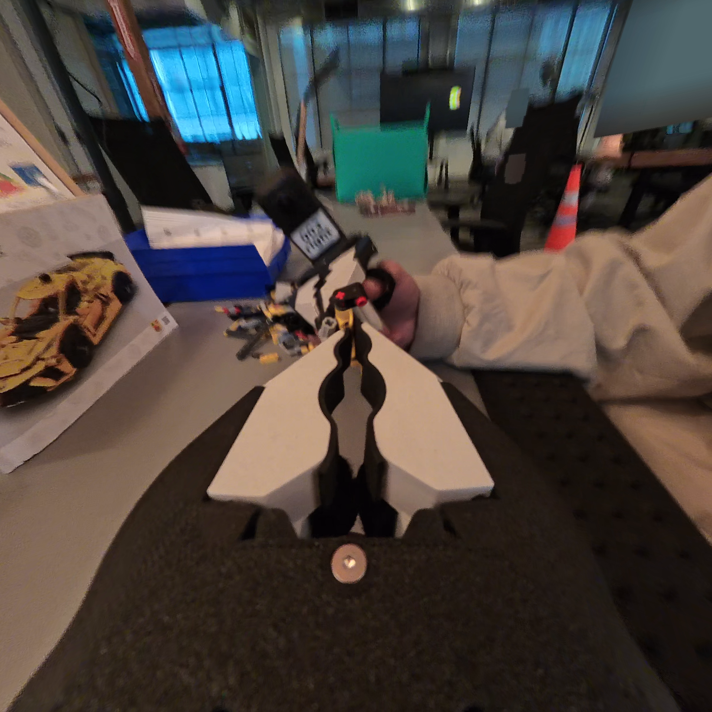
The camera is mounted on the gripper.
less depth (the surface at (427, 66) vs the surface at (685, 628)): The surface at (685, 628)
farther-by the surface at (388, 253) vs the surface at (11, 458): 20.9 in
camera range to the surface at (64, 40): 139.3 in
